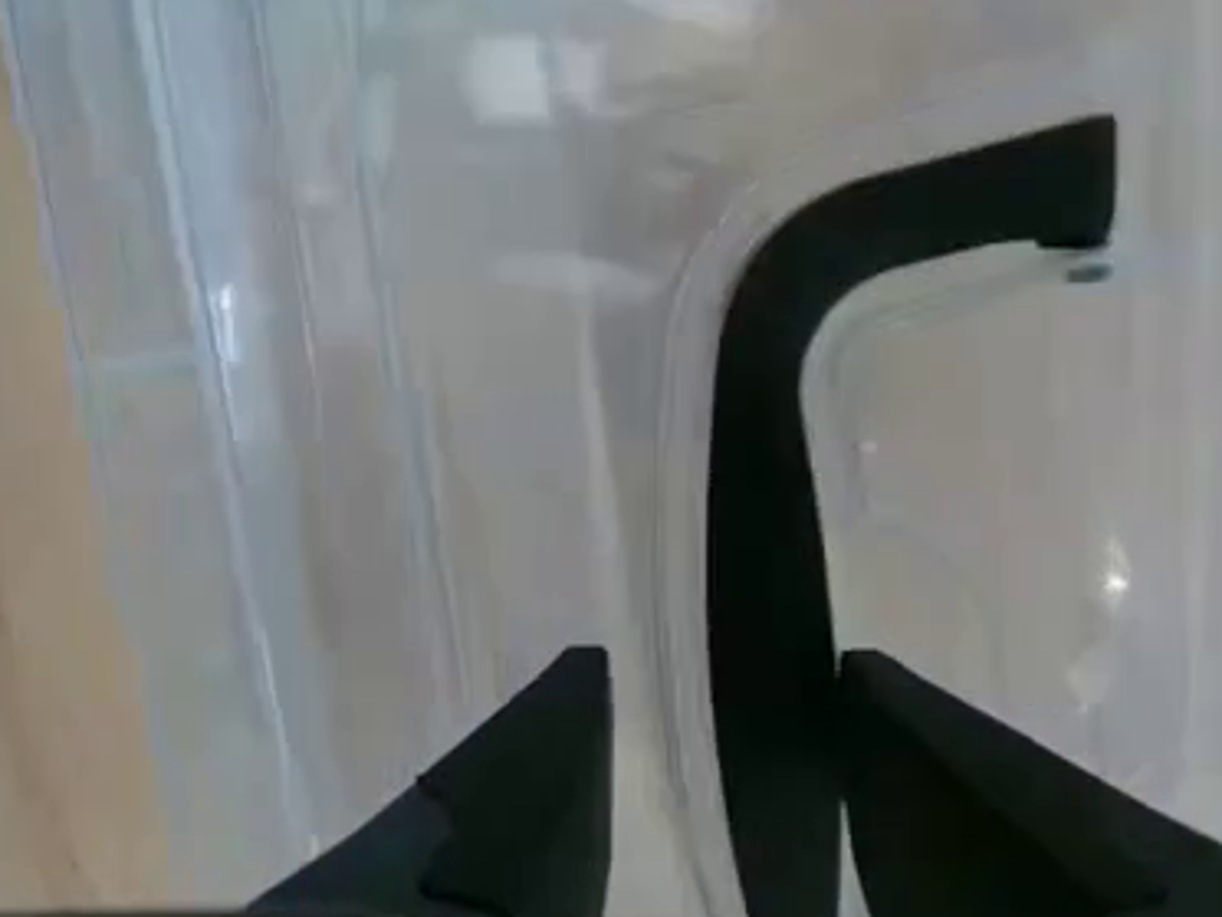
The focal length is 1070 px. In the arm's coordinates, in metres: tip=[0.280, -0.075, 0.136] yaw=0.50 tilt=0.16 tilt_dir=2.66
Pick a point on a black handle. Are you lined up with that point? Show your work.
Black handle: at (1026, 192)
Where the gripper would land: (737, 690)
Gap right in the picture ≈ 0.025 m
Gap up in the picture ≈ 0.049 m
Picture right, in the arm's axes = (cos(yaw), sin(yaw)) = (cos(0.50), sin(0.50)) = (0.878, 0.479)
Picture up, in the arm's axes = (-sin(yaw), cos(yaw)) = (-0.479, 0.878)
Move = gap right × picture right + gap up × picture up = 0.025 × (0.878, 0.479) + 0.049 × (-0.479, 0.878) = (-0.002, 0.055) m
New position = tip + move = (0.280, -0.075) + (-0.002, 0.055) = (0.278, -0.020) m
Length of the move = √((-0.002)² + 0.055²) = 0.055 m
Lined up (within 0.02 m)? 0.055 ≥ 0.02, so no
